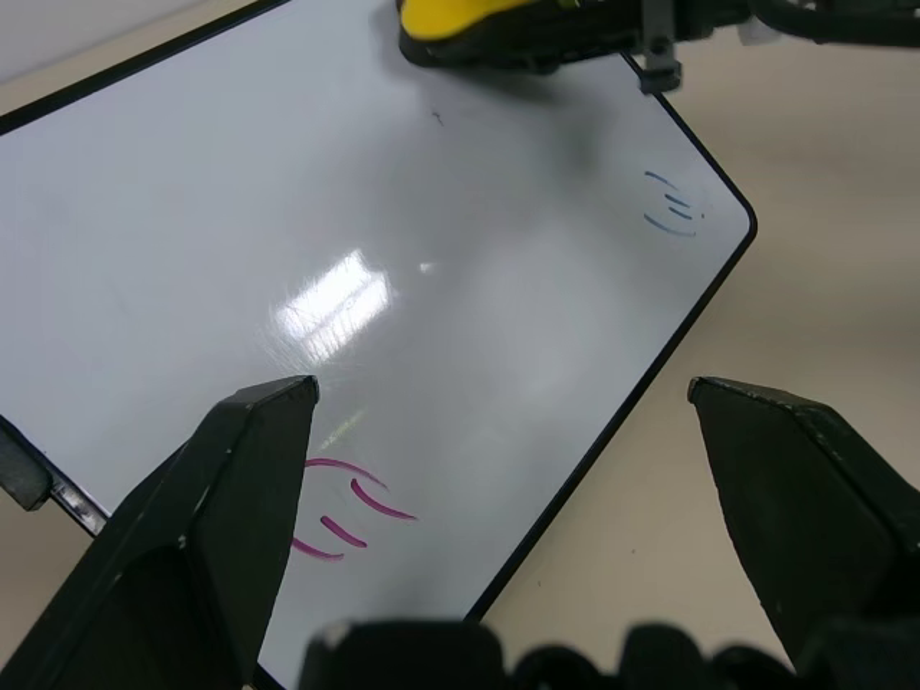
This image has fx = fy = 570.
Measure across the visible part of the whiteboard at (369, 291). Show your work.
Physical size ~ 17.8 cm
Endpoints: (143, 72), (571, 487)
Size in the image = sqrt((571 - 143)**2 + (487 - 72)**2) = 596 px
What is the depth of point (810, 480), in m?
0.070
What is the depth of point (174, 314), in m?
0.145
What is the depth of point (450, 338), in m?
0.181
